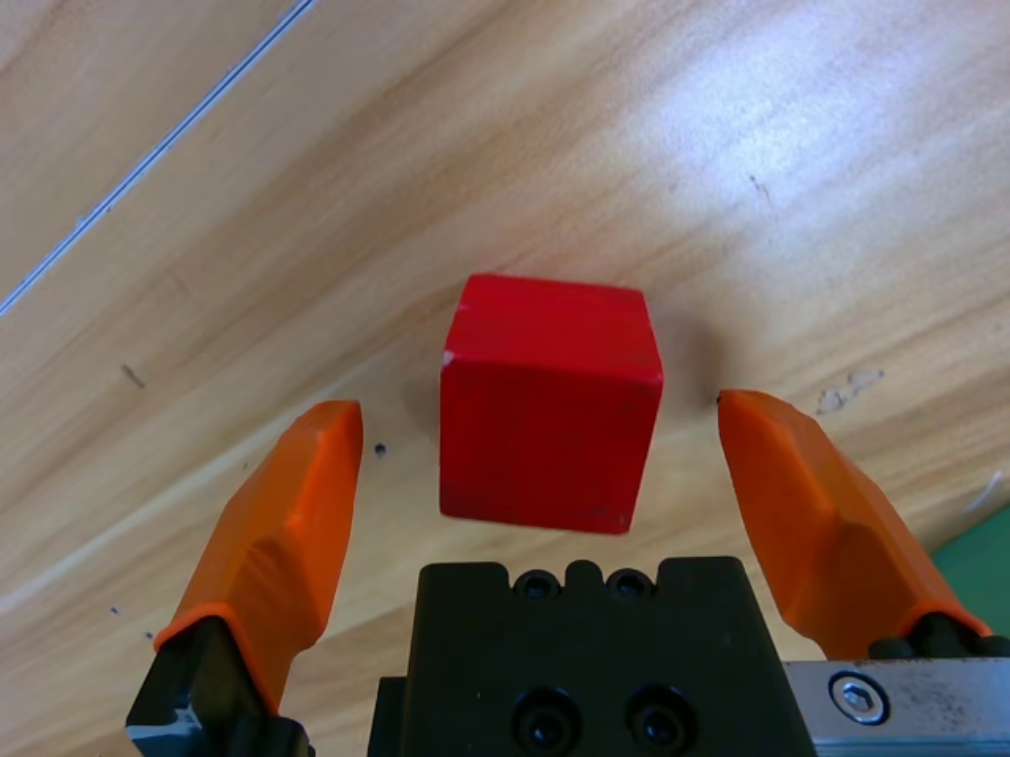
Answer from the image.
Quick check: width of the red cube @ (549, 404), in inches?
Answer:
1.5
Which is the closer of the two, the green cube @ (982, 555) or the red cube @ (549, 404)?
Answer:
red cube
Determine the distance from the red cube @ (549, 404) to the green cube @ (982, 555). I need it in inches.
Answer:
5.4
